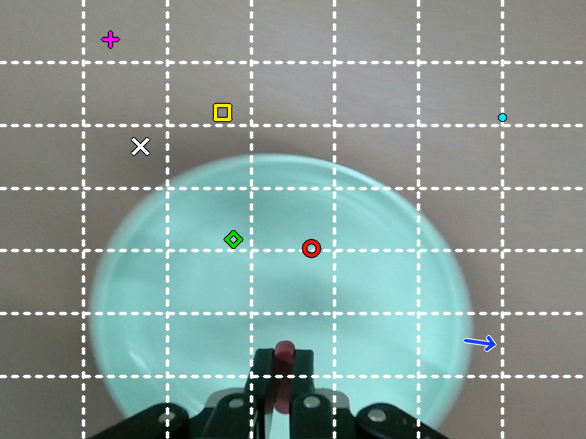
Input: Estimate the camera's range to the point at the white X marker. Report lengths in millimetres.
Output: 216 mm
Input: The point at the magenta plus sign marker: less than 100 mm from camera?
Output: no
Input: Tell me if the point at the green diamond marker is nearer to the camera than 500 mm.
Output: yes
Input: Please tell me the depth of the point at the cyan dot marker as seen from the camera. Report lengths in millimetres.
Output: 204 mm
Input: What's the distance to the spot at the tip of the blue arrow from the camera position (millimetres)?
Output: 233 mm
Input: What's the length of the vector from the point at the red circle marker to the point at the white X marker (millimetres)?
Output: 109 mm
